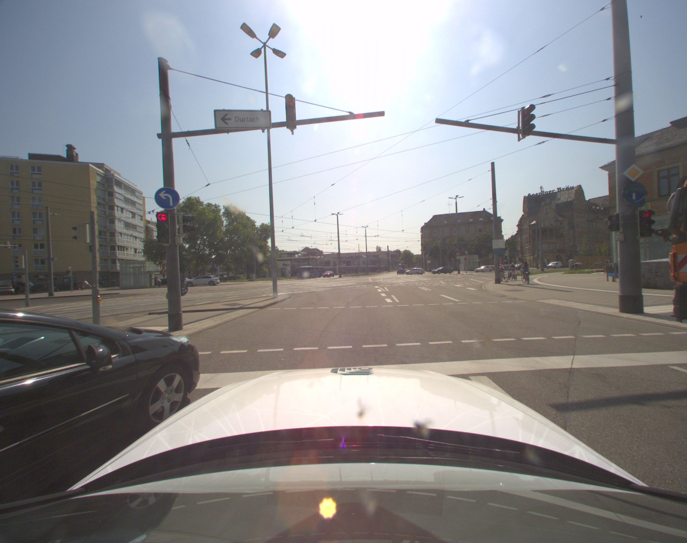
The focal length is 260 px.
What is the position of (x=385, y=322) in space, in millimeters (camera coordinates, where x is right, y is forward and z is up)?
(1085, 7509, -1514)

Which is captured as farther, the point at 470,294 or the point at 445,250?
the point at 445,250

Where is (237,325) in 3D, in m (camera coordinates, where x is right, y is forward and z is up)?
(-3.27, 7.57, -1.62)

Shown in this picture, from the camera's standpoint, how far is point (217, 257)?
206 ft

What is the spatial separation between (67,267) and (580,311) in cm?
6947

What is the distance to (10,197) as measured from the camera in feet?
145

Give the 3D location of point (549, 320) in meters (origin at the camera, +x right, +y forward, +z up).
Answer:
(5.80, 7.44, -1.43)

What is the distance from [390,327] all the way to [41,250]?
222 feet

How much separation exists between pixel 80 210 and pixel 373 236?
179 feet

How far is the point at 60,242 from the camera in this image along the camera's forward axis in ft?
151

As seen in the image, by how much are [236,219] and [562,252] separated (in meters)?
94.8

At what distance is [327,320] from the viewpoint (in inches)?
321

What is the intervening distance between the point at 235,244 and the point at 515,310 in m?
63.0

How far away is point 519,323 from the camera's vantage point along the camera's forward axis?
22.9 feet

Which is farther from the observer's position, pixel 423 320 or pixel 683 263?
pixel 423 320

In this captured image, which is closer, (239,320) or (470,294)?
(239,320)

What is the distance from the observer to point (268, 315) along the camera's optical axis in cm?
918

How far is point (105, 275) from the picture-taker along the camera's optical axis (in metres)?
51.0

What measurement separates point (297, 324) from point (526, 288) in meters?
15.8

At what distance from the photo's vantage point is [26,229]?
44818 millimetres

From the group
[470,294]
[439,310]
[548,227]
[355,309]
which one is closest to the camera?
[439,310]

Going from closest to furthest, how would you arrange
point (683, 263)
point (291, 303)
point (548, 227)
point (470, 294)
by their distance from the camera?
point (683, 263) → point (291, 303) → point (470, 294) → point (548, 227)

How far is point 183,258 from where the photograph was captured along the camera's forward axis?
198 feet
